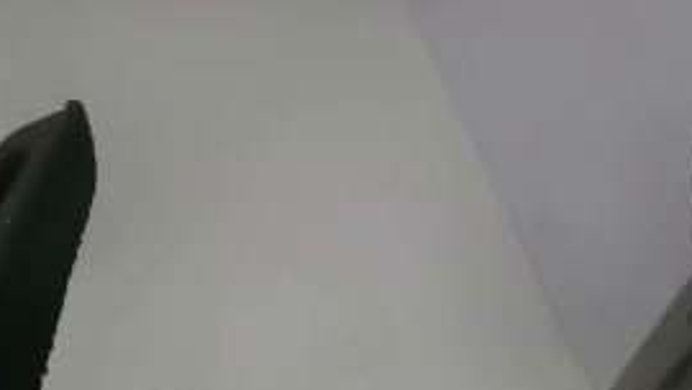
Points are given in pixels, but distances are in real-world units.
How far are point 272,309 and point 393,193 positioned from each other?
0.096 m

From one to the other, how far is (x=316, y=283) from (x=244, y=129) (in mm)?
109

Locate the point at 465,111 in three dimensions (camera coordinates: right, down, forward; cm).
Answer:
(7.0, -4.9, 48.9)

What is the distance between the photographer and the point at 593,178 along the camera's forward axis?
370 millimetres

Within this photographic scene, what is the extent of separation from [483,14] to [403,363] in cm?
18.6

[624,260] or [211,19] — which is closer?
[624,260]

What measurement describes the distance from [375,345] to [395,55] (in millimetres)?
197

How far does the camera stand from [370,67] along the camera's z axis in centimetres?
51.3

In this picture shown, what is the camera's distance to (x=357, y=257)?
43.7 centimetres

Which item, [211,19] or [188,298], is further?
[211,19]

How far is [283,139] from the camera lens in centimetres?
47.8

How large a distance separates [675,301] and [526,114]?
125mm

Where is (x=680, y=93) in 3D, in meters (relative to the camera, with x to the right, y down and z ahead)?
(0.121, -0.037, 0.303)

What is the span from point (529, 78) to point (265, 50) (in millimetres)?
181

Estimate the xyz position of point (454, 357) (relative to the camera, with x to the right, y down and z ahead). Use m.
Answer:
(0.053, 0.079, 0.407)

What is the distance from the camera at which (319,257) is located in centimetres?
43.5

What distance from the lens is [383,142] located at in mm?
482

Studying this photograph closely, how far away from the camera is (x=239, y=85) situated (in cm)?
49.9

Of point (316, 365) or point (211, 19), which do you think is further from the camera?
point (211, 19)

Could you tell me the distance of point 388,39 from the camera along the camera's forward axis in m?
0.529

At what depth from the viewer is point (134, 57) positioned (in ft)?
1.668
